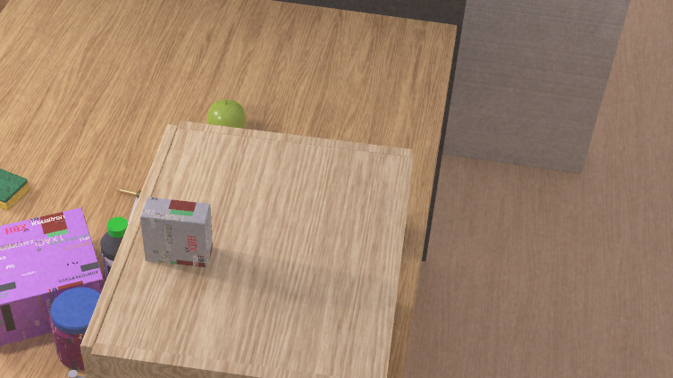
**Calculate the distance from the box at pixel (x=26, y=273) to the surface at (x=430, y=351).**
About 1.17m

**Tell me how much more distant the surface at (x=471, y=12) is than the box at pixel (x=26, y=273).**
About 1.11m

**Depth to the surface at (x=62, y=283), please.**
About 1.47m

